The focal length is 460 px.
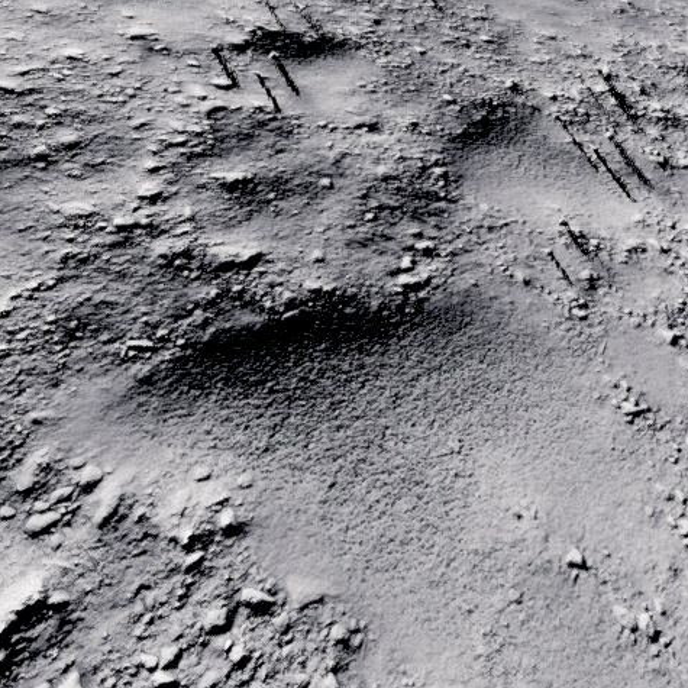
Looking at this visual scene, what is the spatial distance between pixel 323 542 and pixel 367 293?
2.70ft

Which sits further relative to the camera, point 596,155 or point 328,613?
point 596,155

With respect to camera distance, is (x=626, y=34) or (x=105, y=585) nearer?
(x=105, y=585)

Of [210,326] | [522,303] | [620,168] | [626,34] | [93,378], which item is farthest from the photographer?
[626,34]

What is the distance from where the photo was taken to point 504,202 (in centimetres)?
206

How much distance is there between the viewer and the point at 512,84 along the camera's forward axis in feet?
9.12

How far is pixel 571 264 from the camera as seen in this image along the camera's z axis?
189cm

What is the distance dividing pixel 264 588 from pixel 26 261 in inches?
46.9

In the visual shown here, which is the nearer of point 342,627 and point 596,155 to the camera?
point 342,627

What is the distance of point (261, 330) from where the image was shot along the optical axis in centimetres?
143

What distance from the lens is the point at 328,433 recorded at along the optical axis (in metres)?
1.27

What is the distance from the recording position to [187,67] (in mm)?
2191

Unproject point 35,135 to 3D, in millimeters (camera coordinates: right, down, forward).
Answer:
(-1156, -782, 1738)

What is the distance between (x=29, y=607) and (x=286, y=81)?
231 cm

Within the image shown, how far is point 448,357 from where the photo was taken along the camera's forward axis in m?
1.50

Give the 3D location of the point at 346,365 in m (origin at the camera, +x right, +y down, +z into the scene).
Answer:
(0.01, 0.07, 1.41)

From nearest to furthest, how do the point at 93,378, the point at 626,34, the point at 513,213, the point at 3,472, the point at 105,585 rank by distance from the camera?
the point at 105,585
the point at 3,472
the point at 93,378
the point at 513,213
the point at 626,34

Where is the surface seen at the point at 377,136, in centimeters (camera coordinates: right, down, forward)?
(16, -98, 218)

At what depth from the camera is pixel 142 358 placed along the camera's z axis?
130cm

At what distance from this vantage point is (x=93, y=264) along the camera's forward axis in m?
1.46

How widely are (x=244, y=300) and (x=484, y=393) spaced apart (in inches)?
32.0

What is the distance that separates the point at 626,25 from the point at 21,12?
14.2 feet

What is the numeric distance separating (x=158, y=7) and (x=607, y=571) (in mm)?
3141
